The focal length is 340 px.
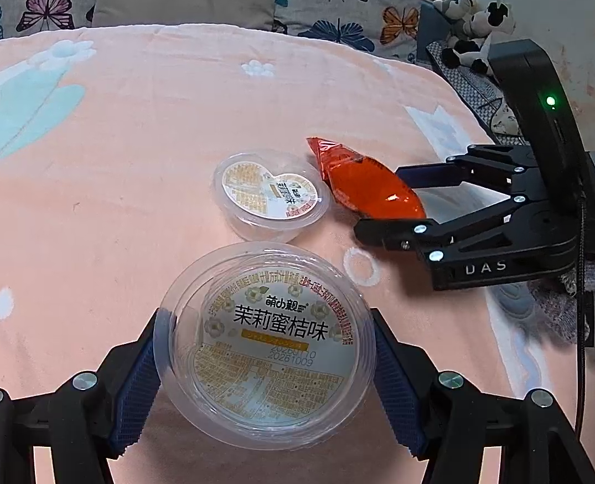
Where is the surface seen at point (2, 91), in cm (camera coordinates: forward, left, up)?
(24.3, 32.4, 16.6)

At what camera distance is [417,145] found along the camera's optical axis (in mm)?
337

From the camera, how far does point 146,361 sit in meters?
0.088

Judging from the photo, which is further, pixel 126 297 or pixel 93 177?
pixel 93 177

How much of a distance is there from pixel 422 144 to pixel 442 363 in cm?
24.0

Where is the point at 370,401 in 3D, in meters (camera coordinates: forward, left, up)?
(0.168, -0.041, -0.086)

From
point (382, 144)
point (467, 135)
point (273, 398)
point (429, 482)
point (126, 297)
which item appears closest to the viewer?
point (429, 482)

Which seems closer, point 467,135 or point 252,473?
point 252,473

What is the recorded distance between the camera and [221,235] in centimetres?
20.9

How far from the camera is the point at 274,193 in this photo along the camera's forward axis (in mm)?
195

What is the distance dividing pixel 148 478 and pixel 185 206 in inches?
6.53

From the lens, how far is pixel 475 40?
1.043 m

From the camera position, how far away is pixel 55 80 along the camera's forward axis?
0.889 ft

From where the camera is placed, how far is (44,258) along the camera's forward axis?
165mm

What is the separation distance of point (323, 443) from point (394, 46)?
1.242m

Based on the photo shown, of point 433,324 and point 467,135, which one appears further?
point 467,135

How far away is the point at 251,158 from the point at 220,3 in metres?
0.913

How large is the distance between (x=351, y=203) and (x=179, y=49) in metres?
0.312

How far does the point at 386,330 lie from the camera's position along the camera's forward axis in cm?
10.3

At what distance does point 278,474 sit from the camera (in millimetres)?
135

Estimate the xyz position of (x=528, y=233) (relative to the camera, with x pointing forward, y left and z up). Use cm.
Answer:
(13.8, -11.3, 0.3)

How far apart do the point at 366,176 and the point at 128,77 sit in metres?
0.269

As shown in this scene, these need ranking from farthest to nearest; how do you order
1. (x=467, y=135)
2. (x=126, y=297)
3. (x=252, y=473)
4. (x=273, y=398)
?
(x=467, y=135) → (x=126, y=297) → (x=252, y=473) → (x=273, y=398)
